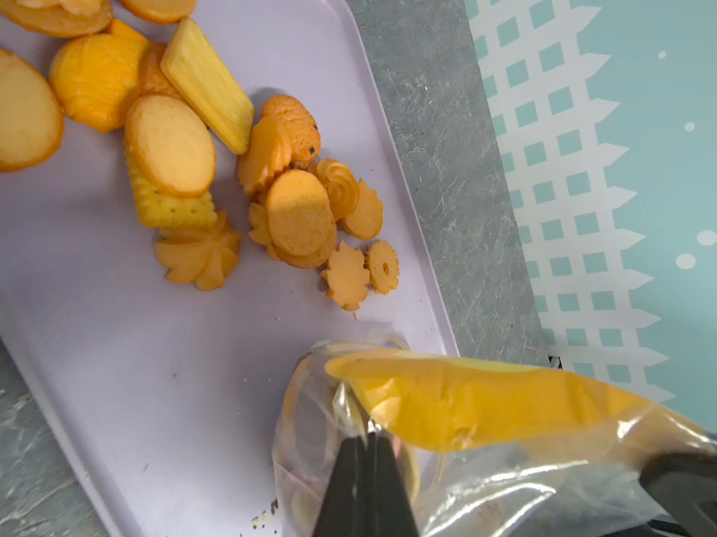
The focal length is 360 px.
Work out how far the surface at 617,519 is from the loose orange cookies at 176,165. My estimate is 22.9 cm.
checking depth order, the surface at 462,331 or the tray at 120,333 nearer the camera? The tray at 120,333, I think.
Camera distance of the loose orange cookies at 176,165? I'd estimate 15.8 cm.
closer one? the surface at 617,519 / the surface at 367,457 Going with the surface at 367,457.
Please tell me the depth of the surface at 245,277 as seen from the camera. I'd say 20.3 cm.
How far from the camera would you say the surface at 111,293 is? Around 15.6 cm.
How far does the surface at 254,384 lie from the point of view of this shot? Looks like 20.1 cm.
